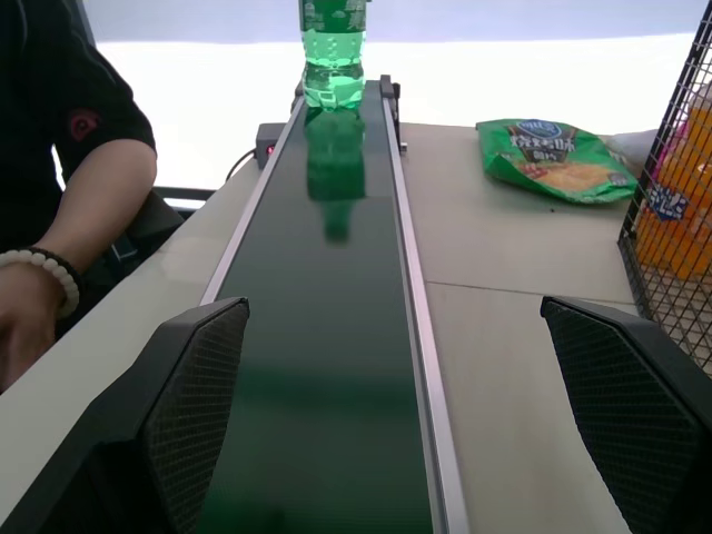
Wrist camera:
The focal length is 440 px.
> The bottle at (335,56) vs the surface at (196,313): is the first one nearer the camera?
No.
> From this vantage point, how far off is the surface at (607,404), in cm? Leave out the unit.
7.8
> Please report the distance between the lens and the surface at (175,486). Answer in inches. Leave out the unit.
2.5
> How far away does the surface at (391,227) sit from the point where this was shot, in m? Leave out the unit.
0.243
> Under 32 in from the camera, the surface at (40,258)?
Yes.
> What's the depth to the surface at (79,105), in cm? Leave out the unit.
55.0
